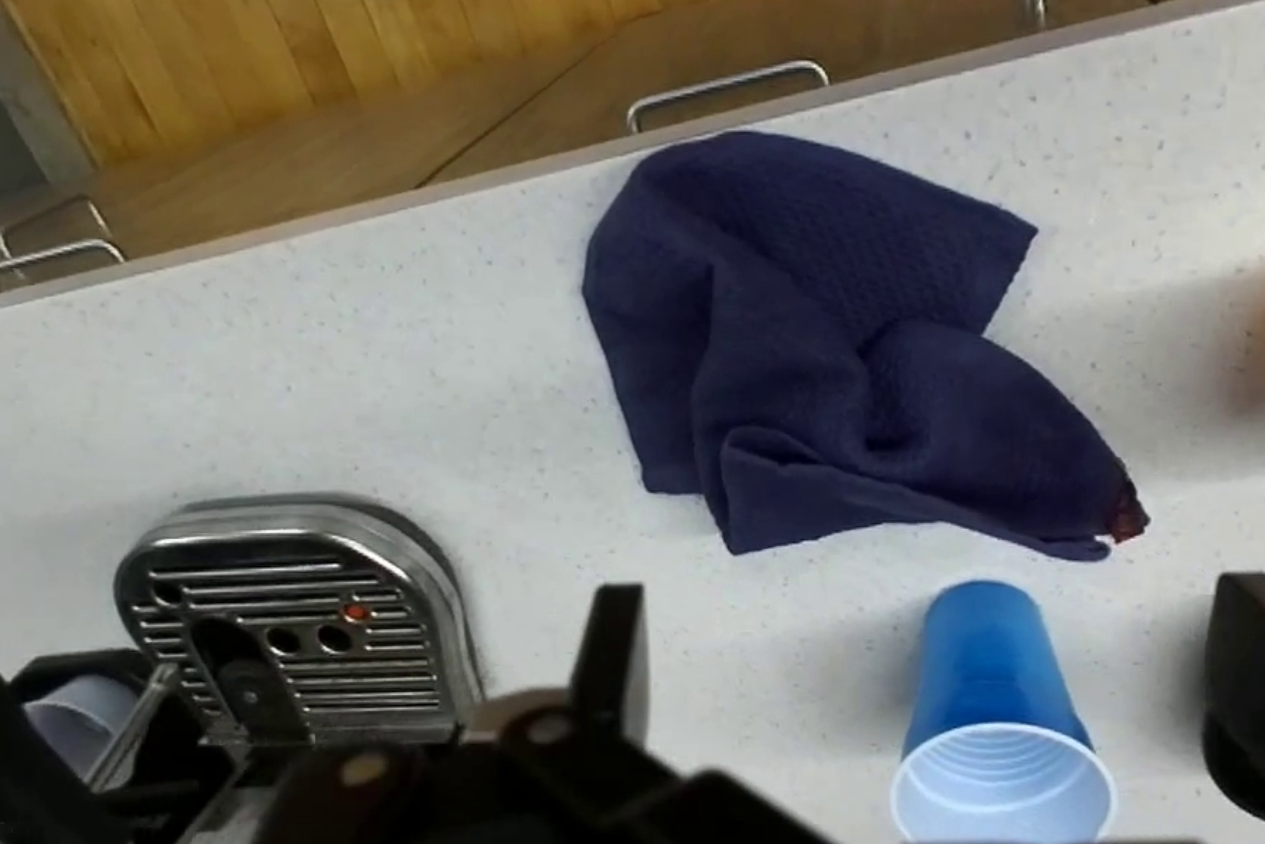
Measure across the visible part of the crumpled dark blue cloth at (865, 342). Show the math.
Actual size ≈ 15.1 cm
Edge pixels: (862, 527), (870, 158)
Apparent size = √((870 - 862)² + (527 - 158)²) = 369 px
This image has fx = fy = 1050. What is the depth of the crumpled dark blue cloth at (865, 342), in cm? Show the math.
Depth = focal length · actual size / apparent size = 1050 · 15.1 / 369 = 43.0 cm
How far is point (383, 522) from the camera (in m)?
0.553
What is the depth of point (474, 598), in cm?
58.9
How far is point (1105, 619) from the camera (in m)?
0.520
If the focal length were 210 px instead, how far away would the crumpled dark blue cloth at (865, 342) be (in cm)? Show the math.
Depth = focal length · actual size / apparent size = 210 · 15.1 / 369 = 8.6 cm
